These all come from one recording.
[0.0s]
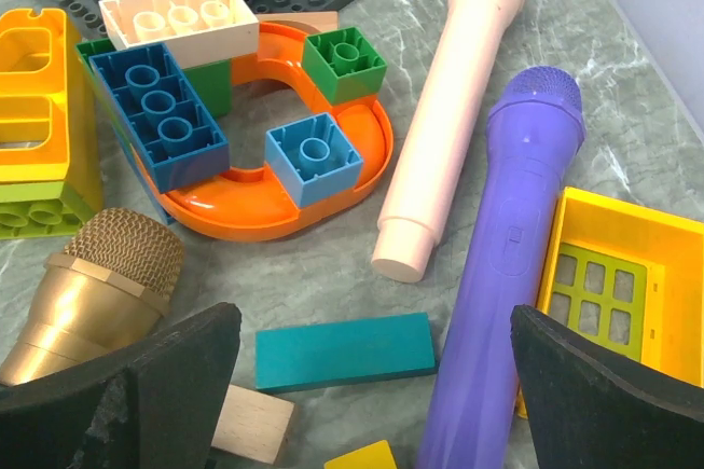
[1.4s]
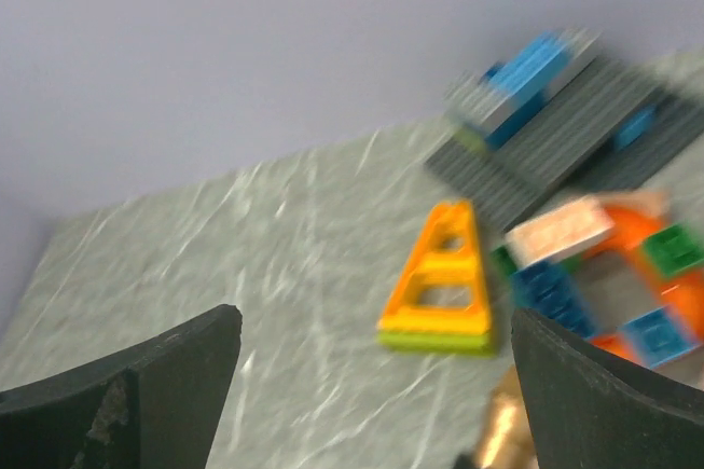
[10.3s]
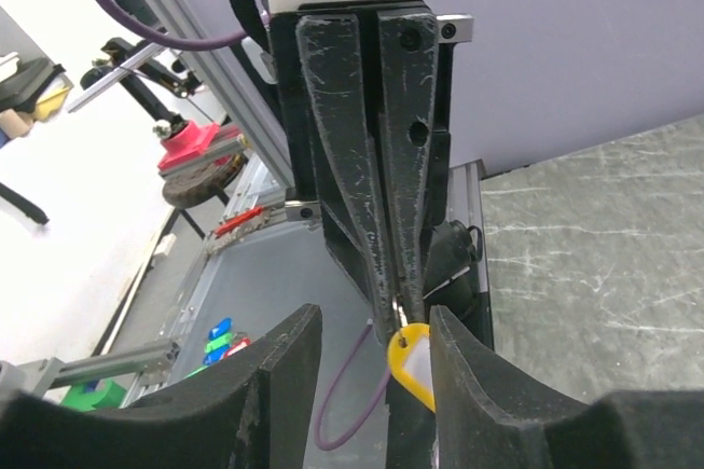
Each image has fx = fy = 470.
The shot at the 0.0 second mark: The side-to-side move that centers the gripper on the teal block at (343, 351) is 1.4 cm left.
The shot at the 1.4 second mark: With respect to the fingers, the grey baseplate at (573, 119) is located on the right.
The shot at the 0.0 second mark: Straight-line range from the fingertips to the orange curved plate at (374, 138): 12.5 cm.
